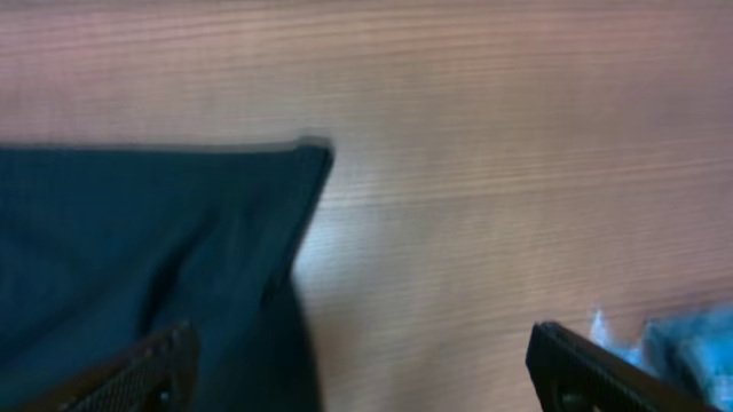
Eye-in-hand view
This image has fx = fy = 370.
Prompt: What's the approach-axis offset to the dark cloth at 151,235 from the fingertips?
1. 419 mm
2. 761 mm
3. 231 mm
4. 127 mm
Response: 4

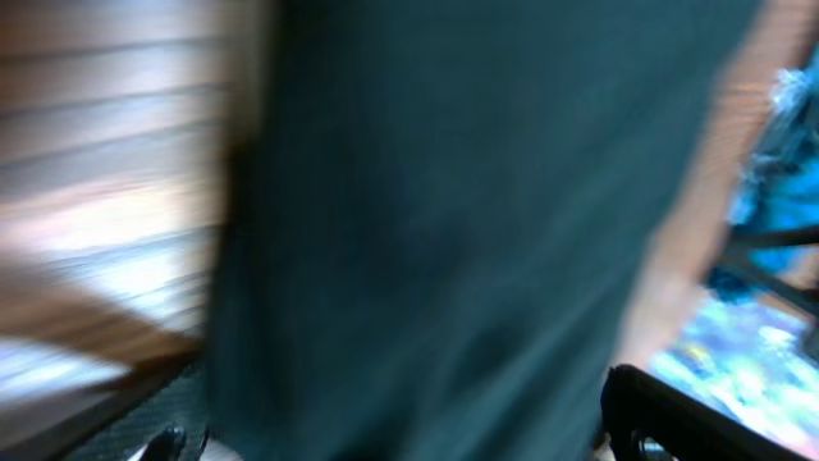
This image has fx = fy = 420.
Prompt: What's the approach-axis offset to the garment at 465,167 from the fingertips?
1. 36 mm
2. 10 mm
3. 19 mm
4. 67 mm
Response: 1

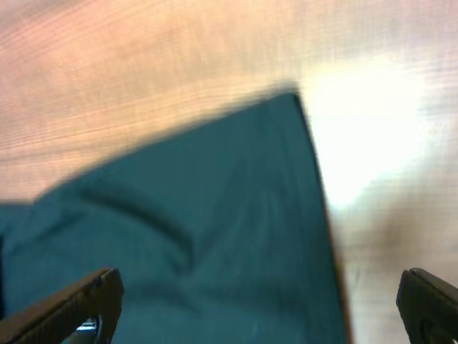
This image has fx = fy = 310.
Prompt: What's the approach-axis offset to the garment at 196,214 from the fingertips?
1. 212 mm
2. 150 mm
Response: 2

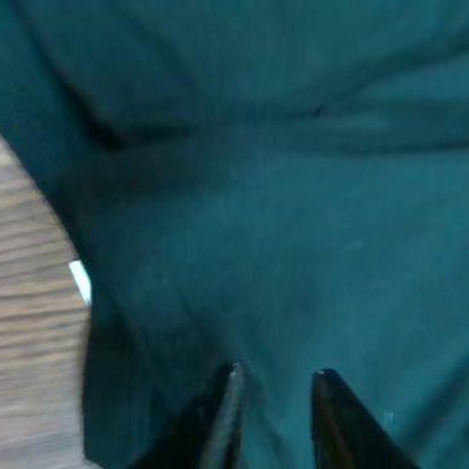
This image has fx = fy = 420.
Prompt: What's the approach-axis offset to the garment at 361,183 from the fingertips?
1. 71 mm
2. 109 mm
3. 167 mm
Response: 2

